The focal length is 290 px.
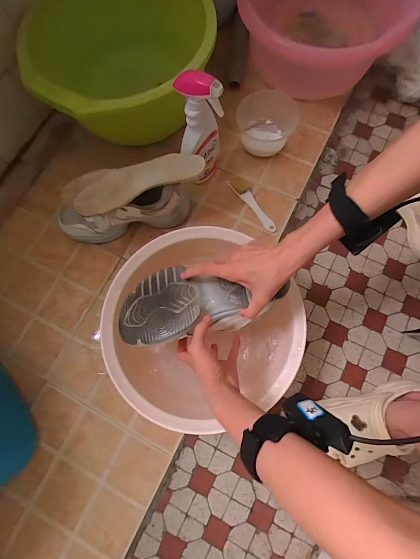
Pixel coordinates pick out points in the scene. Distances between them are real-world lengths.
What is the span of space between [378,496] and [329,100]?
814 mm

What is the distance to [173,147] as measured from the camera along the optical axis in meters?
0.71

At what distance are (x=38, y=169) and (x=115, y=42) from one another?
1.282ft

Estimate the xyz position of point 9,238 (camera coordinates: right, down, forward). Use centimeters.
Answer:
(-45.6, -9.4, 65.6)

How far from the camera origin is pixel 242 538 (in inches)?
20.31

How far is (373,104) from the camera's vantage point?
737mm

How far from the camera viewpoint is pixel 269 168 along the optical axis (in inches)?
27.14

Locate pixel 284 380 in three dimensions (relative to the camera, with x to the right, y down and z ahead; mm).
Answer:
(118, 161, 460)

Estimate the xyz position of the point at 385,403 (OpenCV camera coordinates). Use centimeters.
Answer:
(29.4, 20.9, 48.4)

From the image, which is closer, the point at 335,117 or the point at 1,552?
the point at 1,552

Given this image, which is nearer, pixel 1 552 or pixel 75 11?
pixel 1 552

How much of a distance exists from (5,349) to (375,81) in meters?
1.11

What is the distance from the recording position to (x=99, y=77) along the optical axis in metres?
0.88

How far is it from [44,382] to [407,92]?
1051 mm

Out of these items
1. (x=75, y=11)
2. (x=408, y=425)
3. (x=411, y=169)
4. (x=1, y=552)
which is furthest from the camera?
(x=75, y=11)

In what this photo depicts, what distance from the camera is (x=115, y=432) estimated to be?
0.56 m

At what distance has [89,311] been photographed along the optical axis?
1.999ft

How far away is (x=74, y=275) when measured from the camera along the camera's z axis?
2.104 ft

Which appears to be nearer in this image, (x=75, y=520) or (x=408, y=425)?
(x=408, y=425)

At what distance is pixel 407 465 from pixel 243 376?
1.108 feet

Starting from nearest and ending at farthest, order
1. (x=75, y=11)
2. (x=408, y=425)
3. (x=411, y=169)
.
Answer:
(x=411, y=169) → (x=408, y=425) → (x=75, y=11)

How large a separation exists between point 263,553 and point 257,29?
95.4cm

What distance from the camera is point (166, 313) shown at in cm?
44.5
